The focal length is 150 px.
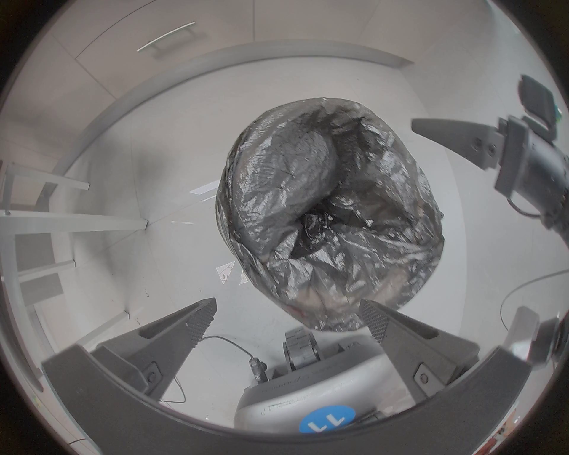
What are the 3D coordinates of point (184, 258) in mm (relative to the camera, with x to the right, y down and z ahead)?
(-261, 83, 355)

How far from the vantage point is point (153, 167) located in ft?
1.12

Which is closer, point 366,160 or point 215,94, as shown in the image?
point 366,160

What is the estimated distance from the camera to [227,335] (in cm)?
36.4

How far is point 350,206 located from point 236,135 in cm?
35.4

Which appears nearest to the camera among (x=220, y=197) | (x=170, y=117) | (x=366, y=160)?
(x=220, y=197)

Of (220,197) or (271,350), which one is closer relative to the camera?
(220,197)

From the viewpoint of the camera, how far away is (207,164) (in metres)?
0.36

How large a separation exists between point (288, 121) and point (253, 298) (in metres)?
0.39

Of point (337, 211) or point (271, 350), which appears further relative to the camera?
point (271, 350)

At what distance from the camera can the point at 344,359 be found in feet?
0.71

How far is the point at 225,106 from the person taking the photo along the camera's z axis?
14.48 inches

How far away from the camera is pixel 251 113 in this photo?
1.239ft

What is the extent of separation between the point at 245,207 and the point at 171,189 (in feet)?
1.19

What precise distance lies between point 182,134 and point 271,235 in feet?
1.48

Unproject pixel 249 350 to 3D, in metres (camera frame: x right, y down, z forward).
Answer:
(-0.103, 0.365, 0.370)

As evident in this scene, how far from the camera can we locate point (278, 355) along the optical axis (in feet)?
1.25

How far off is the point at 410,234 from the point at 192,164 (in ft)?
1.59

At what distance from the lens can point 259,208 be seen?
0.13 metres

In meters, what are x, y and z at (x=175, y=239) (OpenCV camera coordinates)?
(-0.287, 0.032, 0.353)

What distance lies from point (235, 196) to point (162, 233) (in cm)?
36.6

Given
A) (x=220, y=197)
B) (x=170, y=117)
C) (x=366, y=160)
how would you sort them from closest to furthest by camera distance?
(x=220, y=197), (x=366, y=160), (x=170, y=117)

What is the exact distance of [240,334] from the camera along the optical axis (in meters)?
0.37
